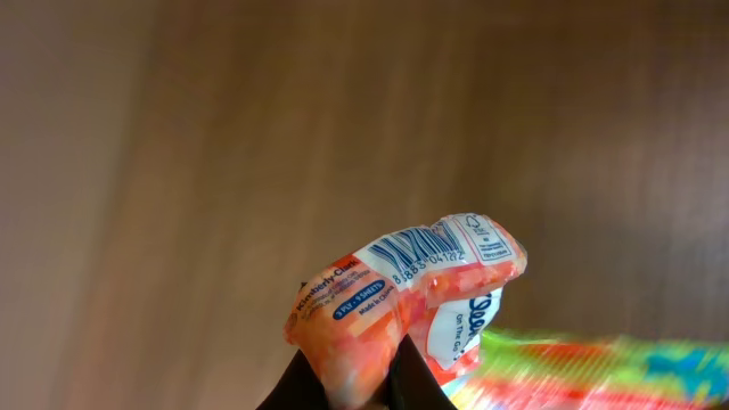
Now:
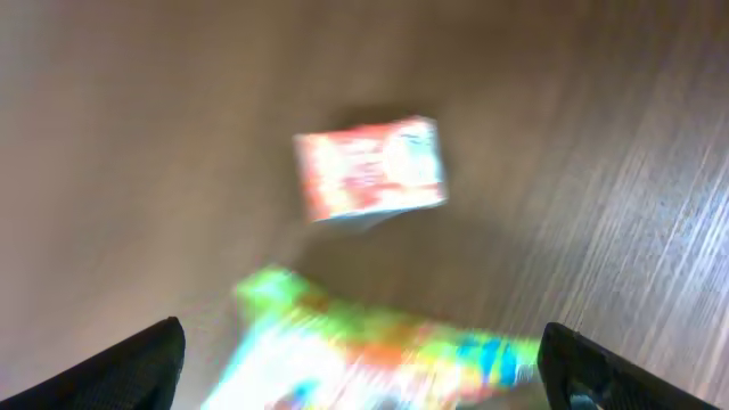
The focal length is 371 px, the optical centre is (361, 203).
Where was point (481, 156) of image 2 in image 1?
[576, 157]
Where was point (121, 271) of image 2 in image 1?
[214, 354]
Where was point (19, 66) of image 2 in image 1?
[102, 173]
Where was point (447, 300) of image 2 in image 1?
[583, 322]
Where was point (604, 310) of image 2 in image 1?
out of view
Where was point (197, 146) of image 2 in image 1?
[273, 210]
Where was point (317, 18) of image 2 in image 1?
[368, 65]
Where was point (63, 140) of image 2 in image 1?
[144, 232]
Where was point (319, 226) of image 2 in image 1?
hidden
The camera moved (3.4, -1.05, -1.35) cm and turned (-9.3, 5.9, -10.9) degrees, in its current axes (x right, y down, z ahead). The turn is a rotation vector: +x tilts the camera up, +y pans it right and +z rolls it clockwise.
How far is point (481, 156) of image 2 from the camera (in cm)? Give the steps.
Same point in image 1: (576, 157)
Lens distortion: small
With the camera's turn undone = (576, 157) rotated by (9.3, -5.9, 10.9) degrees = (542, 136)
Parallax in x = 542 − 481 = 61 px
Pixels from centre = 542 − 361 = 181 px
Depth = (focal length × move right − pixels from centre × move ahead) ÷ parallax = (371 × 3.4 − 181 × (-1.35)) ÷ 61 = (1261.4 − (-244.35)) ÷ 61 = 1505.75 ÷ 61 = 24.7 cm
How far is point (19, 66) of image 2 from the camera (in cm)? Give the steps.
Same point in image 1: (102, 173)
Lens distortion: small
With the camera's turn undone = (102, 173) rotated by (9.3, -5.9, 10.9) degrees = (47, 47)
Parallax in x = 47 − 19 = 28 px
Pixels from centre = 47 − 361 = -314 px
Depth = (focal length × move right − pixels from centre × move ahead) ÷ parallax = (371 × 3.4 − (-314) × (-1.35)) ÷ 28 = (1261.4 − 423.9) ÷ 28 = 837.5 ÷ 28 = 29.9 cm
